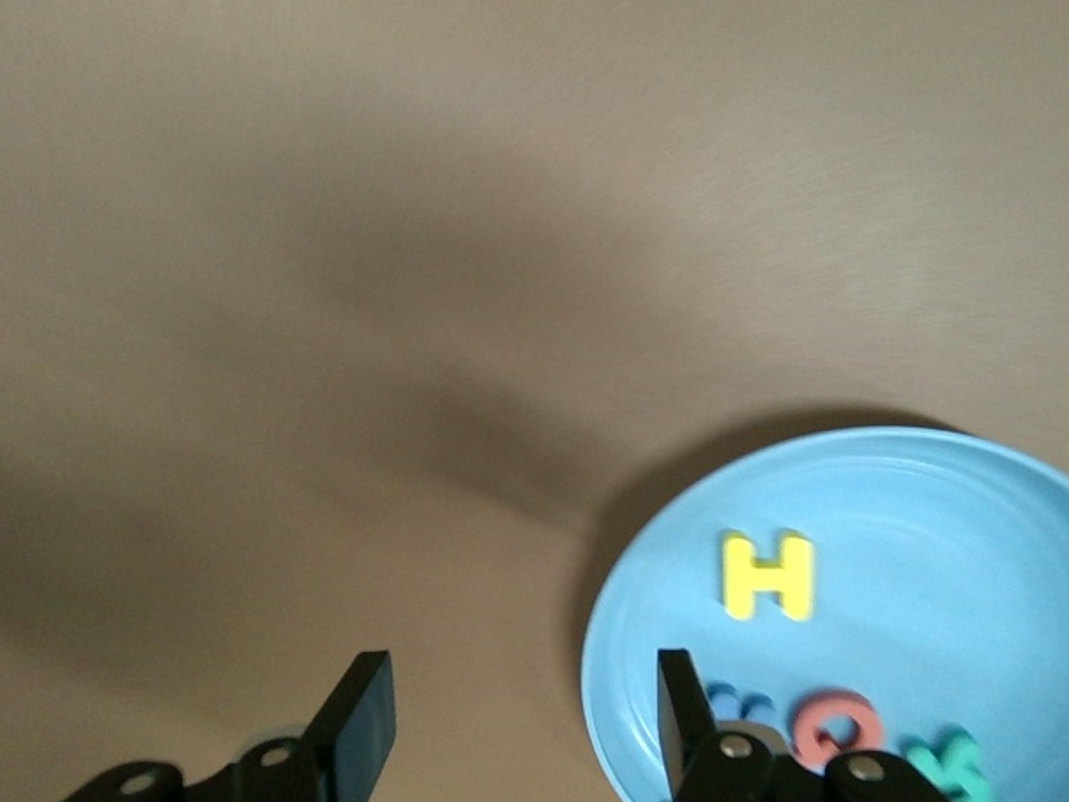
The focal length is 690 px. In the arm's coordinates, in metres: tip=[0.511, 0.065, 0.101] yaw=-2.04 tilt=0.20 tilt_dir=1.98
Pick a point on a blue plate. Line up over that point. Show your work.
Blue plate: at (972, 596)
Going straight down, the gripper lands at: (570, 519)
Error right in the picture ≈ 0.145 m
Error up in the picture ≈ -0.025 m
Picture right, in the arm's axes = (cos(yaw), sin(yaw)) = (cos(-2.04), sin(-2.04)) = (-0.452, -0.892)
Picture up, in the arm's axes = (-sin(yaw), cos(yaw)) = (0.892, -0.452)
Move = error right × picture right + error up × picture up = 0.145 × (-0.452, -0.892) + (-0.025) × (0.892, -0.452) = (-0.088, -0.118) m
Goal = tip + move = (0.511, 0.065) + (-0.088, -0.118) = (0.423, -0.053) m
Distance to move = √((-0.088)² + (-0.118)²) = 0.147 m
Lined up to begin with (within 0.02 m)? 0.147 ≥ 0.02, so no
